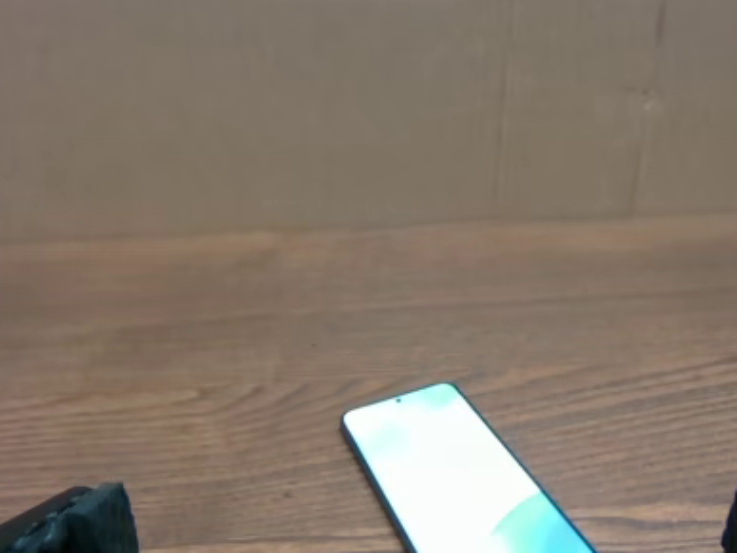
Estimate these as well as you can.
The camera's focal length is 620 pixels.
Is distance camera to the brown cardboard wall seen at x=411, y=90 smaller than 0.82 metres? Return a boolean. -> True
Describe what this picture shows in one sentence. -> A phone with its screen lit up lies on a brown surface in front of a plain brown backdrop, with dark gripper tips at the lower edges.
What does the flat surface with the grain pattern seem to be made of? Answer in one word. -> Wood
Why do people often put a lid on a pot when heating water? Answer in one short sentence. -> A lid keeps the heat in, so the water boils faster.
